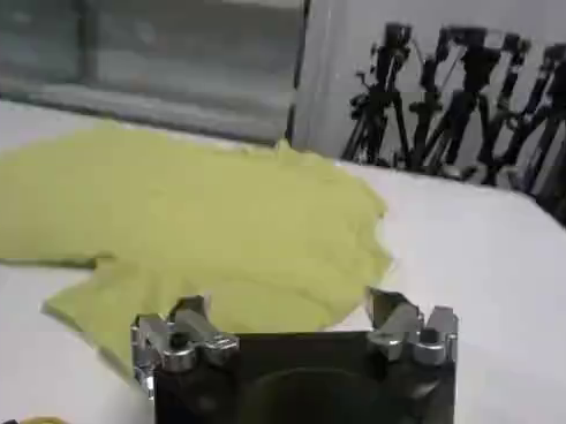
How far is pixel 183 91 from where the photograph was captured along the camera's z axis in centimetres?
118.7

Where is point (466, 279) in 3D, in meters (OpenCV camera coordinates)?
(0.154, 0.057, 0.319)

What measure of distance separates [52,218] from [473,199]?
0.46 m

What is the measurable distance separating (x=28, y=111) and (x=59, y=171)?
280 millimetres

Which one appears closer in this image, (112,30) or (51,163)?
(51,163)

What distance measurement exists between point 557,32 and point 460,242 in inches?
55.65

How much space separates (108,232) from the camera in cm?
33.0

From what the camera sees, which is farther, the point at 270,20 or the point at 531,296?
the point at 270,20

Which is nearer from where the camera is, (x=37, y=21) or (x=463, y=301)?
(x=463, y=301)

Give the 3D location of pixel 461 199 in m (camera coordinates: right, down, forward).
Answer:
(0.220, -0.015, 0.469)

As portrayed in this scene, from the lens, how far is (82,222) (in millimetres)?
340

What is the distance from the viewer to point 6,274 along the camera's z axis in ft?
0.89

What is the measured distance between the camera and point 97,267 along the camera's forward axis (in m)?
0.28

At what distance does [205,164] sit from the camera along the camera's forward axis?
0.48 metres

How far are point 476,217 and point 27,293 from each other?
431 millimetres

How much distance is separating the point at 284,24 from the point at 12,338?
54.85 inches

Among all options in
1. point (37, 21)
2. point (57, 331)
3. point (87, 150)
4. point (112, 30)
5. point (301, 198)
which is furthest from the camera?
point (112, 30)

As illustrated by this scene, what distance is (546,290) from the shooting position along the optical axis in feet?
1.03

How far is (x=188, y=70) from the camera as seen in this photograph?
142.9 centimetres

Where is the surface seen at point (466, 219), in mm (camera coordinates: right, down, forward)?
(202, 8, 419)

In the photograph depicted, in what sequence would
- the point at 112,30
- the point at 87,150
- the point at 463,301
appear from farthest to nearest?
the point at 112,30 → the point at 87,150 → the point at 463,301

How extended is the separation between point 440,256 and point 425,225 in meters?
0.06

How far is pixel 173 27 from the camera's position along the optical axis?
4.817 ft
